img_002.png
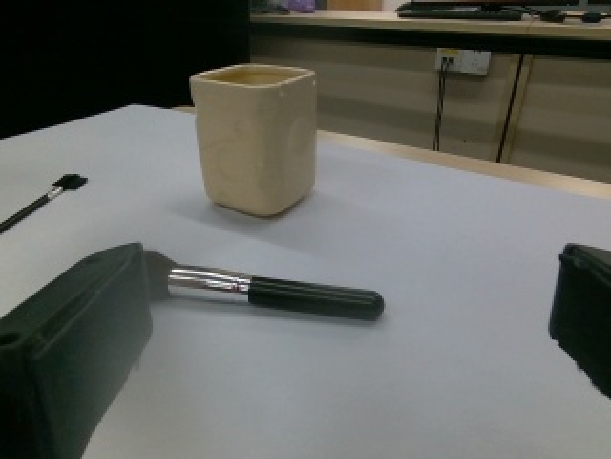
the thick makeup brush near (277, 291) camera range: 25.0 centimeters
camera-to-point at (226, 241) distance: 32.2 centimeters
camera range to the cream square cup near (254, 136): 31.1 centimeters
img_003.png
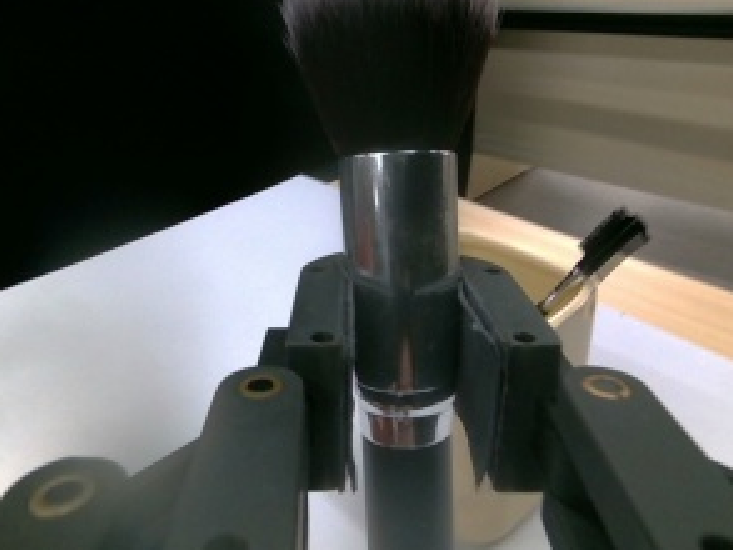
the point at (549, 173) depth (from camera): 165.3 centimeters
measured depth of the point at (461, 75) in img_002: 137.9 centimeters
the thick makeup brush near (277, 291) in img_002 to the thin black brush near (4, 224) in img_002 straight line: 25.0 centimeters
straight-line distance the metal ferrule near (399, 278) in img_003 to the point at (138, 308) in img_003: 39.3 centimeters
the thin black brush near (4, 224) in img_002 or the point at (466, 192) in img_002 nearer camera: the thin black brush near (4, 224) in img_002
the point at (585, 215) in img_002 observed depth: 35.2 centimeters
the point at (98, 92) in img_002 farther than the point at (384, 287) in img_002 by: 66.1 centimeters
